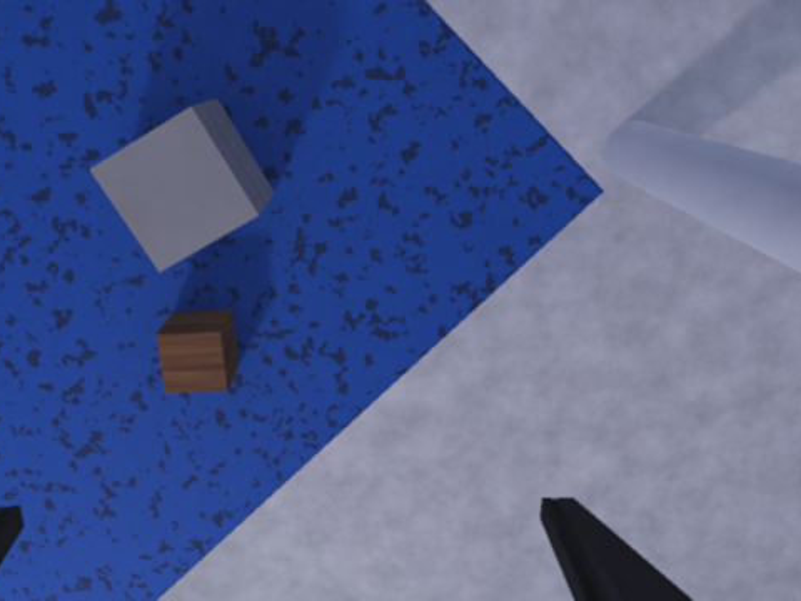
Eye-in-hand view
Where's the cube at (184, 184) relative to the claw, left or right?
left
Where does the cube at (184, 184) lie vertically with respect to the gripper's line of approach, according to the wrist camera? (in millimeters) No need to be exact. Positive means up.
13
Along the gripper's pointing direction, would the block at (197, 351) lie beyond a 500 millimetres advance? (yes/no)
No.
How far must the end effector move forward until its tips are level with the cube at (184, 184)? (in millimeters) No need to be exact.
236
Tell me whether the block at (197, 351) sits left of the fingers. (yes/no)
Yes.
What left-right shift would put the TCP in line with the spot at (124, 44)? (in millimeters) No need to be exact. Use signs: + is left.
102
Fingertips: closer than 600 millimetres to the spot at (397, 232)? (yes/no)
Yes.
